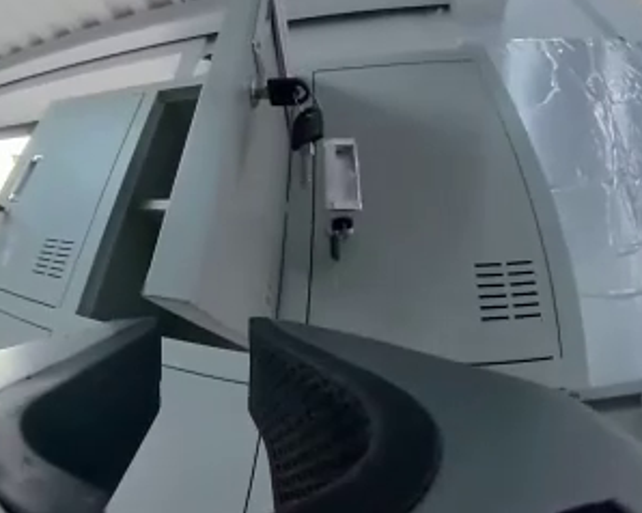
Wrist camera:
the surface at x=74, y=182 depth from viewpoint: 436 mm
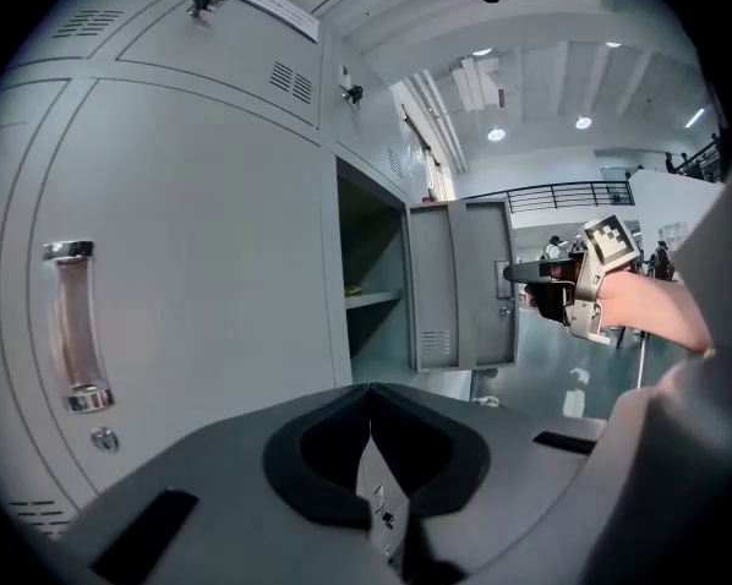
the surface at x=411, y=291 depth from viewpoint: 454 mm
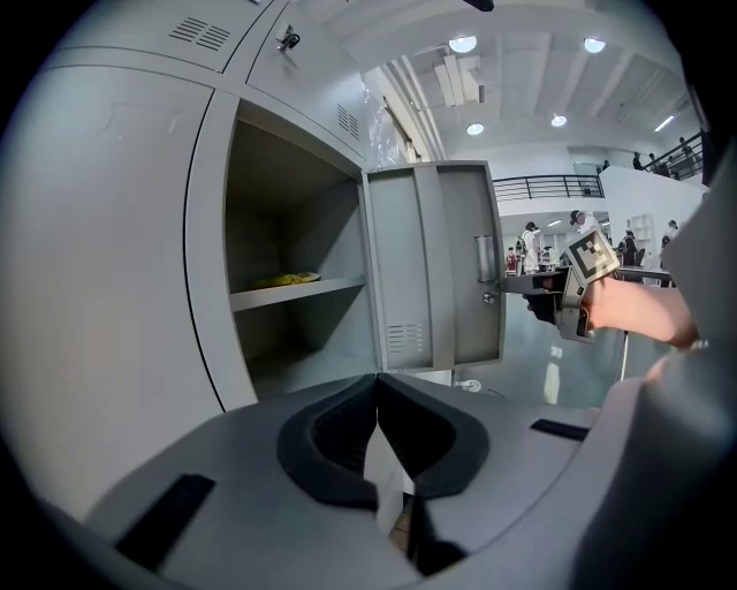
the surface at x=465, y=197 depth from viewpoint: 291 mm
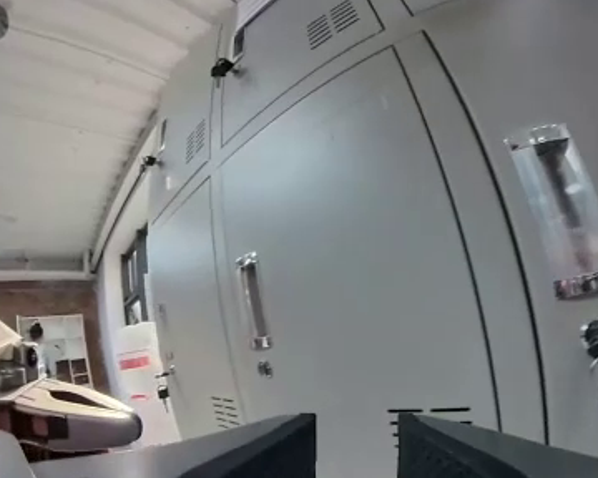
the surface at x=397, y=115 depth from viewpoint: 196 mm
